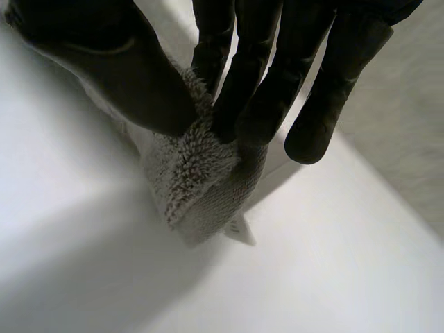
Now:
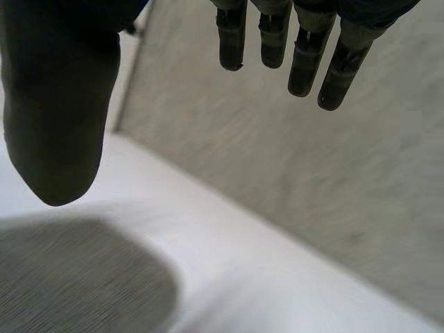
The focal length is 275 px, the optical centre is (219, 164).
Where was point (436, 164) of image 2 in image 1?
out of view
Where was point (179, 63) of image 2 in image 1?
out of view
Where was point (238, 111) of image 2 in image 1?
out of view
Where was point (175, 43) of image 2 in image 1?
out of view
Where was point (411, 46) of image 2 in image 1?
out of view
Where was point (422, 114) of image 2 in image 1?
out of view
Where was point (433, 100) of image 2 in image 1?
out of view
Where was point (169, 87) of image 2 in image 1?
out of view
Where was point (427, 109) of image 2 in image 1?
out of view
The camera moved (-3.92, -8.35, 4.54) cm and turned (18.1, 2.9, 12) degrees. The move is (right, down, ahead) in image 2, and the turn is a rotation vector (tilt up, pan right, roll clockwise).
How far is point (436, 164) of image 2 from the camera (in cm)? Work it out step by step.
Same point in image 1: out of view, so can't triangulate
Depth ≈ 51.4 cm
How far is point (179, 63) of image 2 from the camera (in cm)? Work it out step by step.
Same point in image 1: out of view, so can't triangulate
Depth ≈ 78.5 cm
